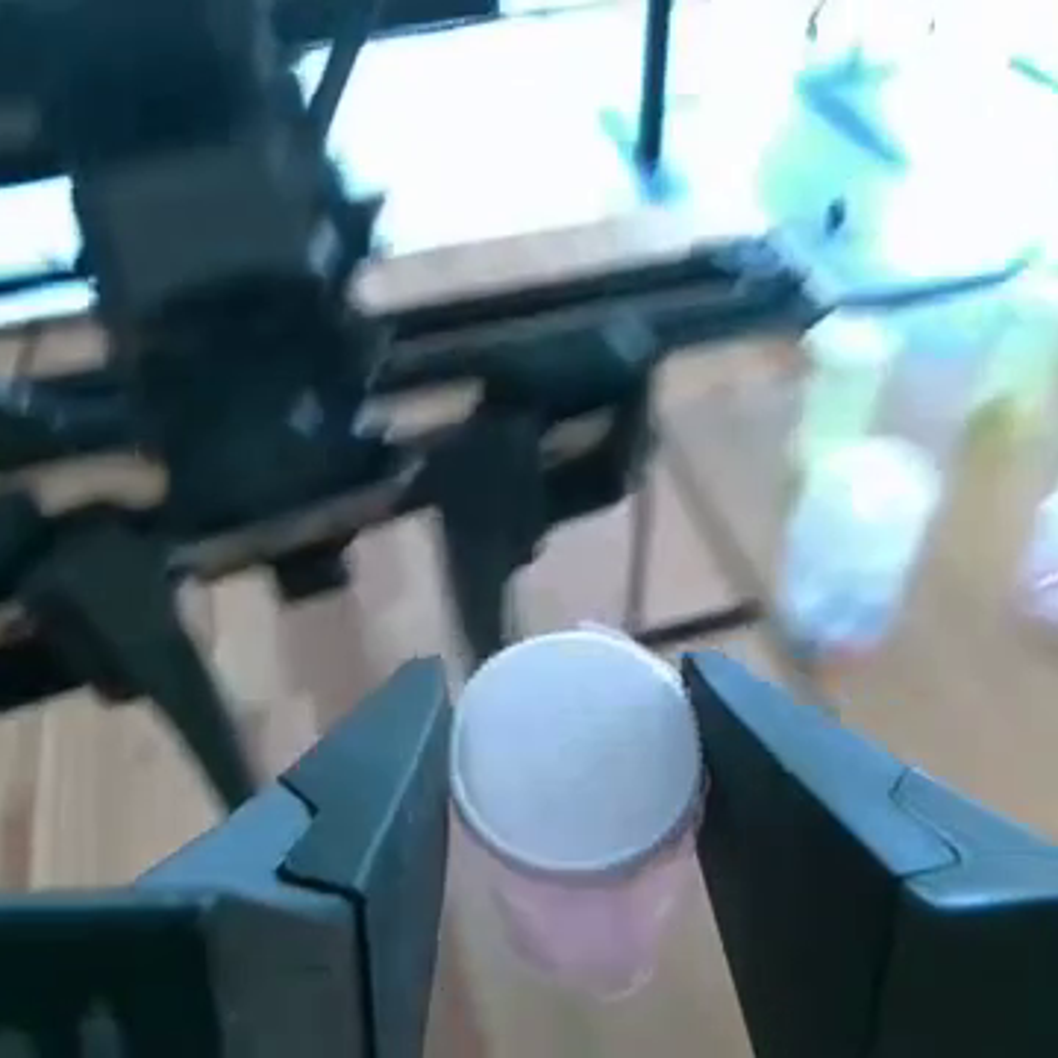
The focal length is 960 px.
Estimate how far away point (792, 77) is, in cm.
307.7
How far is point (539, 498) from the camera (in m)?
0.243
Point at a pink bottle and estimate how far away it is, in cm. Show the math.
Pixel: (571, 809)
Edges: (456, 812), (700, 812)
Size in pixels = 700 - 456 = 244 px
Physical size ≈ 2.3 cm
Depth = focal length * physical size / size in pixels = 960 * 2.3 / 244 = 9.0 cm
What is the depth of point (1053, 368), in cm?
32.6
